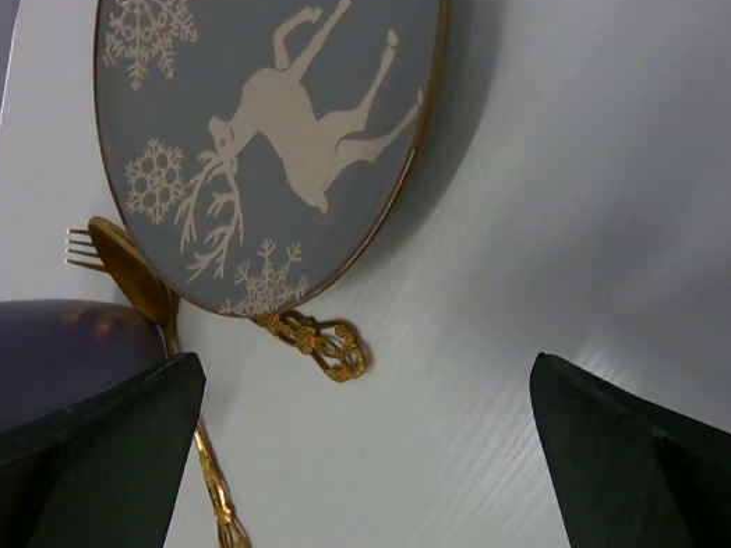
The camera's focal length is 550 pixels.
1. How far do you reckon the spot at pixel (654, 172) is from the spot at pixel (34, 159)?
1) 43.4 inches
2) 26.3 inches
3) 15.9 inches
3
2. If you stretched a string from the spot at pixel (721, 18) straight to the spot at pixel (166, 127), how long would it be?
1) 9.1 inches
2) 17.1 inches
1
3. Can you tell how far the spot at pixel (140, 214) is from the camera?
1) 3.4 inches
2) 11.0 inches
3) 6.1 inches
4) 20.0 inches
2
4. Tell me the depth offset from the spot at pixel (371, 31) to the spot at pixel (166, 127).
1) 3.0 inches
2) 1.6 inches
1
5. What distance separates the spot at pixel (34, 159) from the camera?
1) 64.5 inches
2) 131.5 inches
3) 15.5 inches
4) 31.7 inches
3
6. For my depth test, please say which of the spot at pixel (244, 544) and the spot at pixel (721, 18) is the farther object.
1) the spot at pixel (721, 18)
2) the spot at pixel (244, 544)
2
7. Distance of the spot at pixel (654, 172) from camera < 20 inches?
1) Yes
2) No
1
8. What is the Euclidean distance between the spot at pixel (140, 214) and the spot at pixel (244, 544)?
1) 12.2 inches
2) 7.0 inches
2
